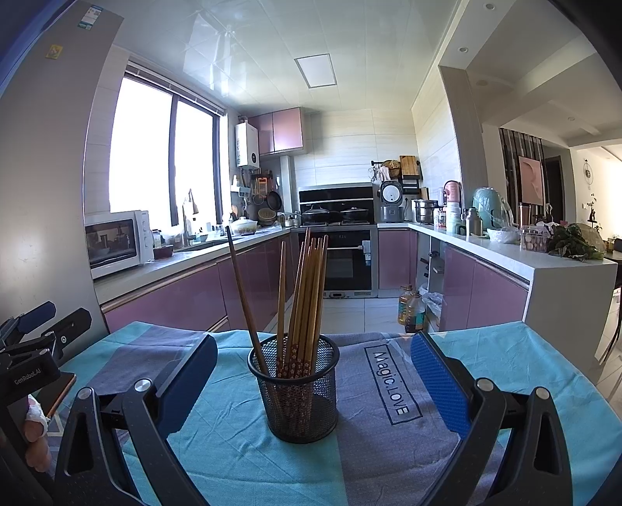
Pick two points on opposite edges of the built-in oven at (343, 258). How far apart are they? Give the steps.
True span ≈ 78.5 cm
Edges: (343, 225), (345, 297)
Apparent span = √((345 - 343)² + (297 - 225)²) = 72 px
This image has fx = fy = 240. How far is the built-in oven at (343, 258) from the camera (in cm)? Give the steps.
Depth = focal length · true span / apparent span = 240 · 78.5 / 72 = 261.7 cm
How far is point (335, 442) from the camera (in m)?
0.203
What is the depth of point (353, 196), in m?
2.692
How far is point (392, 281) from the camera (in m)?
2.455
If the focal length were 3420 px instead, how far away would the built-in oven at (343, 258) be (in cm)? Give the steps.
Depth = focal length · true span / apparent span = 3420 · 78.5 / 72 = 3728.8 cm
